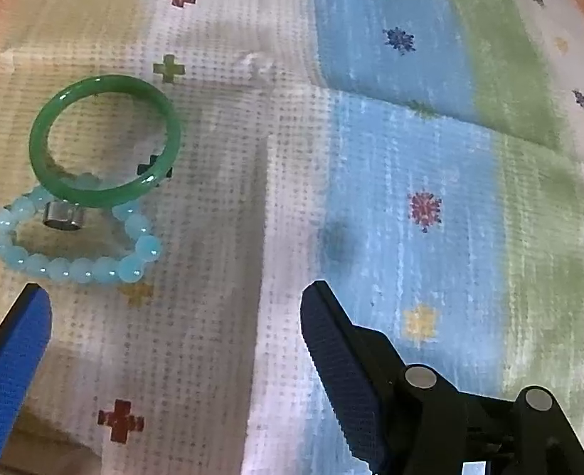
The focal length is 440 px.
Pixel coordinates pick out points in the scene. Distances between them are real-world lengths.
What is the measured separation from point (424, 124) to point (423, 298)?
3.80 inches

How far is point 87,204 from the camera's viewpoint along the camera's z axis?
0.573 ft

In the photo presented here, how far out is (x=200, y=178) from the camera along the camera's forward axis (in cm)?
19.9

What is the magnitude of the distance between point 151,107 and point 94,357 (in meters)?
0.12

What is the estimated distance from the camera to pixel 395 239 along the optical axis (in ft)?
0.72

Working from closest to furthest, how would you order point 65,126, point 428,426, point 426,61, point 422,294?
point 428,426 → point 65,126 → point 422,294 → point 426,61

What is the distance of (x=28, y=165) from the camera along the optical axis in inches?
7.12

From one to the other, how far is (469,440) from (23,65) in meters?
0.25

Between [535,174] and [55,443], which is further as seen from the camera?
[535,174]

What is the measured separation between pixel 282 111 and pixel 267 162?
0.03 meters

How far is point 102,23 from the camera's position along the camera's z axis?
0.21 m

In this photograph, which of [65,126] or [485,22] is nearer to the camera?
[65,126]

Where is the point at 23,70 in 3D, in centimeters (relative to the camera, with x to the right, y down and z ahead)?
(-14.1, -8.9, 19.0)

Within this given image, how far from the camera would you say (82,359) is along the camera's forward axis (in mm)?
168

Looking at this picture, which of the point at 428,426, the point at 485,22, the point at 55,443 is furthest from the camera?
the point at 485,22

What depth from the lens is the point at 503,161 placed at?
253 mm

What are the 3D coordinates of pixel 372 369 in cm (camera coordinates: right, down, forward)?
(1.8, 2.8, 9.0)

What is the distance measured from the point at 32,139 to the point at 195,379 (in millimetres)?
137

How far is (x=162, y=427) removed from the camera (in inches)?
6.58

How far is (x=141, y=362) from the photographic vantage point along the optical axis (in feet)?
0.57

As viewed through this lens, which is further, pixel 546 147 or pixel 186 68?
pixel 546 147

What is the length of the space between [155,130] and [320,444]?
166 mm

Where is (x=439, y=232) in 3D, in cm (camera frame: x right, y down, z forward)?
(8.0, -0.1, 22.7)
